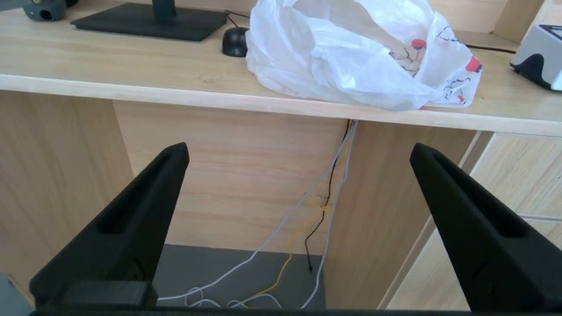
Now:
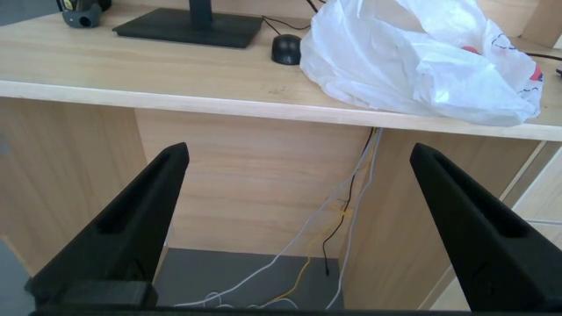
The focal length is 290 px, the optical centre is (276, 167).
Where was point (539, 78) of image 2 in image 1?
[477, 69]
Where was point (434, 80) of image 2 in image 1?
[332, 64]
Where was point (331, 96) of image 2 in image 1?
[264, 85]
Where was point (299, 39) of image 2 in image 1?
[245, 31]
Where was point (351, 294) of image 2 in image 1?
[331, 291]
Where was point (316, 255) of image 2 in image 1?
[298, 252]
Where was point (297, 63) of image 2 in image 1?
[244, 55]
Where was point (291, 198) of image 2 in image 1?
[272, 194]
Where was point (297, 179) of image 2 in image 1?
[276, 175]
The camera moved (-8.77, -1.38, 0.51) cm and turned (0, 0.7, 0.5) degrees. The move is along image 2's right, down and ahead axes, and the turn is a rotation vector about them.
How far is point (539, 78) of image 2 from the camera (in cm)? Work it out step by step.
Match in image 1: (477, 69)
Lens distortion: too large to triangulate
Depth ≈ 37.7 cm
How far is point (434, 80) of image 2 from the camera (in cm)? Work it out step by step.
Match in image 1: (332, 64)
Lens distortion: small
With the camera's turn undone = (332, 64) rotated by (0, -0.7, -0.5) degrees = (327, 64)
Parallax in x = 327 − 434 = -107 px
Pixels from centre = 327 − 276 = 51 px
Depth = (focal length × move right − pixels from centre × move ahead) / parallax = (290 × (-8.77) − 51 × 0.51) / (-107) = (-2543.3 − 26.01) / (-107) = -2569.31 / (-107) = 24.0 cm
